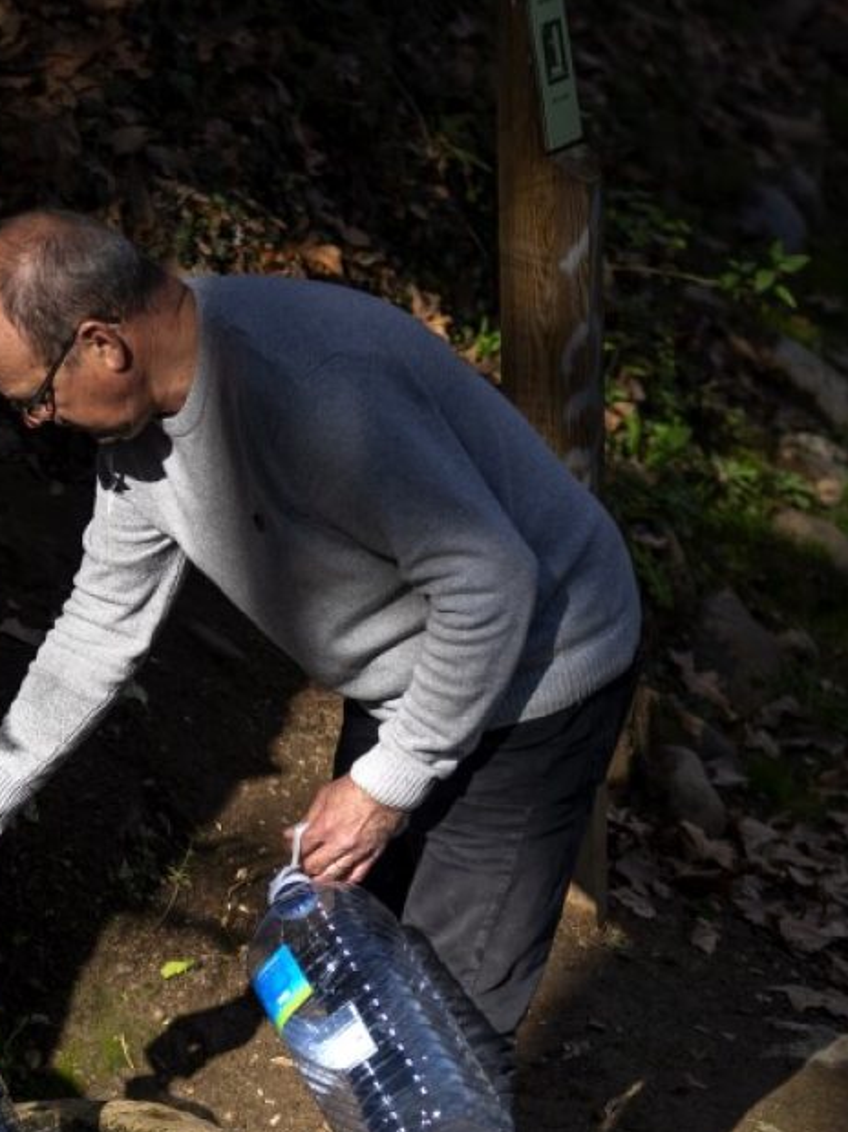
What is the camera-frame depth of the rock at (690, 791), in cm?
843.8
